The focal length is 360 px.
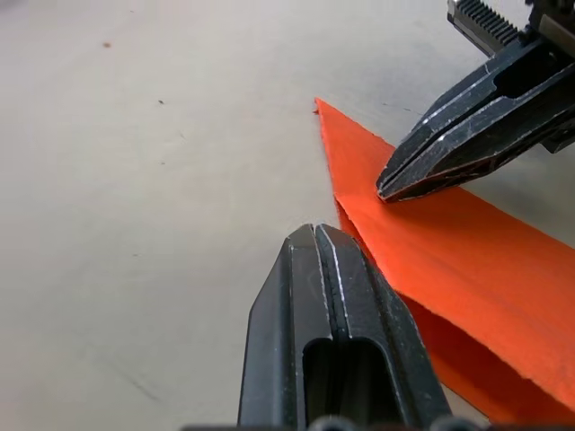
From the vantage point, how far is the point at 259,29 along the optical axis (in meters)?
0.186

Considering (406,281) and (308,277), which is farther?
(406,281)

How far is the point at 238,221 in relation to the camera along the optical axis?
121 mm

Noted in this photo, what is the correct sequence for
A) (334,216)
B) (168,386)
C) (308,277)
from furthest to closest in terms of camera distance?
(334,216)
(168,386)
(308,277)

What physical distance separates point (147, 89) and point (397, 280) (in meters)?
0.131

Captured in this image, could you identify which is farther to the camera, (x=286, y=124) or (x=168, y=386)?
(x=286, y=124)

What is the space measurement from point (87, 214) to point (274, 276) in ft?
0.277

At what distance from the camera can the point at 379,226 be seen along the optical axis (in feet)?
0.361

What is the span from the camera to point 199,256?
0.112 m

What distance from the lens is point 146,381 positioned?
0.092 metres

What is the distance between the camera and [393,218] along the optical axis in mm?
115

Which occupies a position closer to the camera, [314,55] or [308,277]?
[308,277]

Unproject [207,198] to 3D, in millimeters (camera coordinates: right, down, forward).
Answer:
(-28, -6, 126)

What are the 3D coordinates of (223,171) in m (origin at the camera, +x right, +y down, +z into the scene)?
(-0.024, -0.016, 0.134)

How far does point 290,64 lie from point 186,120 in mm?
60

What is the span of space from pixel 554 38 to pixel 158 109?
0.142 metres

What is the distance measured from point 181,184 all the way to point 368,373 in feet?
0.315

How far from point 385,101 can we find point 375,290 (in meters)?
0.118

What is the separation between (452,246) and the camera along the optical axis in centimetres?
11.5

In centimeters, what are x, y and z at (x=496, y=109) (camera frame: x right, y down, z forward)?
(6.4, -3.2, 10.6)

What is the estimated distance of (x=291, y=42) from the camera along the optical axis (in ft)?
0.592

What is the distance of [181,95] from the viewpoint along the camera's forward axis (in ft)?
0.513

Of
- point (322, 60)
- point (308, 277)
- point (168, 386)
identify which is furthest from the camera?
point (322, 60)
